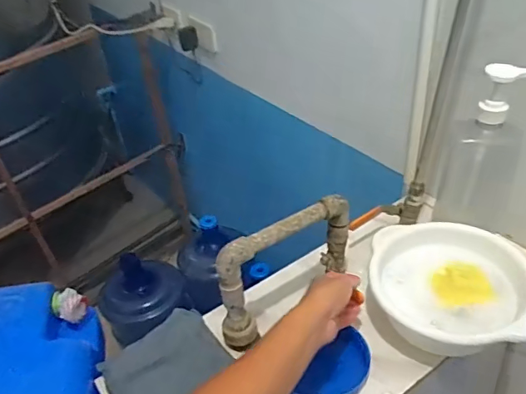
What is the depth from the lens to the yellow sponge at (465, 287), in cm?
63.4
